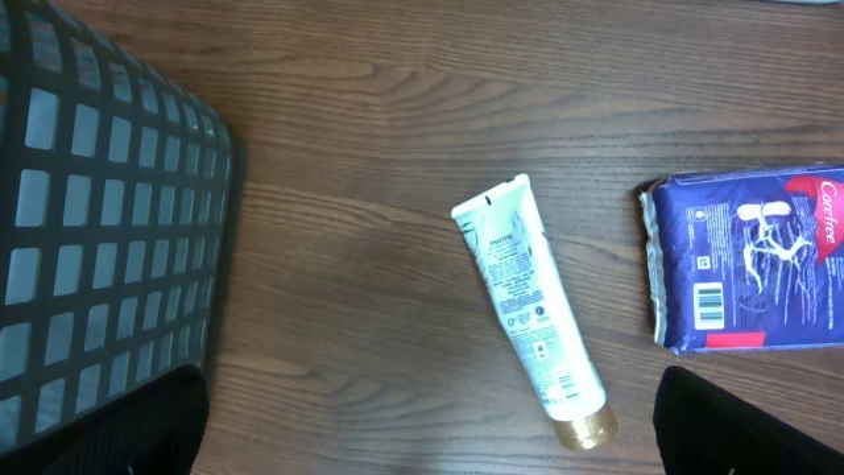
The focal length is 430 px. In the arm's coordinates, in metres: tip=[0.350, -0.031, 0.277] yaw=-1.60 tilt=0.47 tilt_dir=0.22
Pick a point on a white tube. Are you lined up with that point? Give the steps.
White tube: pixel (499, 222)
Going straight down, the gripper lands at: (462, 276)
Offset right in the image: about 0.030 m
Offset up in the image: about 0.047 m
Image right, in the arm's axes = (cos(yaw), sin(yaw)) = (cos(-1.60), sin(-1.60)) = (-0.029, -1.000)
Image up, in the arm's axes = (-sin(yaw), cos(yaw)) = (1.000, -0.029)
Move = offset right * image right + offset up * image up = 0.030 * (-0.029, -1.000) + 0.047 * (1.000, -0.029) = (0.046, -0.031) m
Target = tip + move = (0.350, -0.031) + (0.046, -0.031) = (0.396, -0.062) m
Distance to move = sqrt(0.046^2 + (-0.031)^2) = 0.055 m
Lined up (within 0.02 m)? 0.055 >= 0.02, so no
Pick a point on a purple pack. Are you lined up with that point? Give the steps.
Purple pack: pixel (745, 226)
Going straight down, the gripper lands at: (462, 276)
Offset right in the image: about 0.195 m
Offset up in the image: about 0.044 m
Image right, in the arm's axes = (cos(yaw), sin(yaw)) = (cos(-1.60), sin(-1.60)) = (-0.029, -1.000)
Image up, in the arm's axes = (-sin(yaw), cos(yaw)) = (1.000, -0.029)
Move = offset right * image right + offset up * image up = 0.195 * (-0.029, -1.000) + 0.044 * (1.000, -0.029) = (0.038, -0.196) m
Target = tip + move = (0.350, -0.031) + (0.038, -0.196) = (0.388, -0.227) m
Distance to move = sqrt(0.038^2 + (-0.196)^2) = 0.200 m
Lined up (within 0.02 m)? 0.200 >= 0.02, so no
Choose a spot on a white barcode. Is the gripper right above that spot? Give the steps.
White barcode: pixel (707, 289)
Going straight down, the gripper lands at: (462, 276)
Offset right in the image: about 0.173 m
Offset up in the image: about -0.001 m
Image right, in the arm's axes = (cos(yaw), sin(yaw)) = (cos(-1.60), sin(-1.60)) = (-0.029, -1.000)
Image up, in the arm's axes = (-sin(yaw), cos(yaw)) = (1.000, -0.029)
Move = offset right * image right + offset up * image up = 0.173 * (-0.029, -1.000) + (-0.001) * (1.000, -0.029) = (-0.006, -0.173) m
Target = tip + move = (0.350, -0.031) + (-0.006, -0.173) = (0.344, -0.204) m
Distance to move = sqrt((-0.006)^2 + (-0.173)^2) = 0.173 m
Lined up (within 0.02 m)? 0.173 >= 0.02, so no
